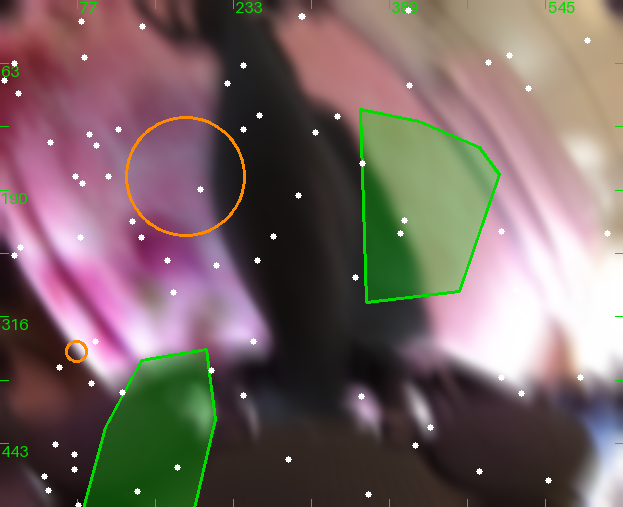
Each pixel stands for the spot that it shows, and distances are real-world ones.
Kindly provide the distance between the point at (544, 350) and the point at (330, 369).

about 95 centimetres

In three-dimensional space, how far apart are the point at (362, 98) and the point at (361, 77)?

about 9 centimetres

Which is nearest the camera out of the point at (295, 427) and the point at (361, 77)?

the point at (295, 427)

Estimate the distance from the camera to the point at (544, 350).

about 66 centimetres

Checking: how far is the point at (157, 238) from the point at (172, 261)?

about 2 centimetres

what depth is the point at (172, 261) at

about 20 centimetres

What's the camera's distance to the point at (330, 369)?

about 10 centimetres

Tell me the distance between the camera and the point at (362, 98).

about 47 centimetres

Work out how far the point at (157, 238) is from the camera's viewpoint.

about 19 centimetres

